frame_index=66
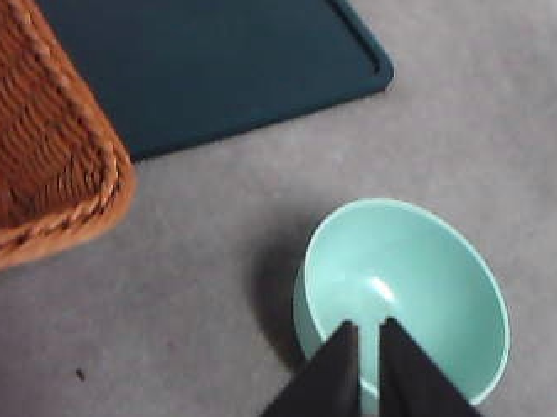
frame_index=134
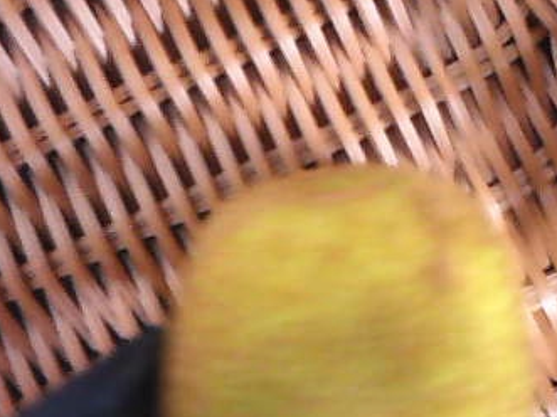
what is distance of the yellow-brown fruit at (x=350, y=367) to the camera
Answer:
~9.4 centimetres
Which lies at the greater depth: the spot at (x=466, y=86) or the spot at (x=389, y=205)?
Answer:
The spot at (x=466, y=86)
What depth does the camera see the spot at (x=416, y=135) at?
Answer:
~13.9 centimetres
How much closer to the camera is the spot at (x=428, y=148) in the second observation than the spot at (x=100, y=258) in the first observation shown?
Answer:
25.8 centimetres
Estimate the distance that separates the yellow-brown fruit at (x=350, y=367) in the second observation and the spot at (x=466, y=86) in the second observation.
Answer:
~6.6 centimetres
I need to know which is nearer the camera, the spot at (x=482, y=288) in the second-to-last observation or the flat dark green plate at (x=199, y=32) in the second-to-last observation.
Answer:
The spot at (x=482, y=288) in the second-to-last observation
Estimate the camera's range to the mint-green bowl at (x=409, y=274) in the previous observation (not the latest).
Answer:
~44.3 centimetres
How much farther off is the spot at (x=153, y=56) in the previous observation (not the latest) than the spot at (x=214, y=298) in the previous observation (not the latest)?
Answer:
~7.0 centimetres
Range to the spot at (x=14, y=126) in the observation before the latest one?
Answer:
~38.1 centimetres
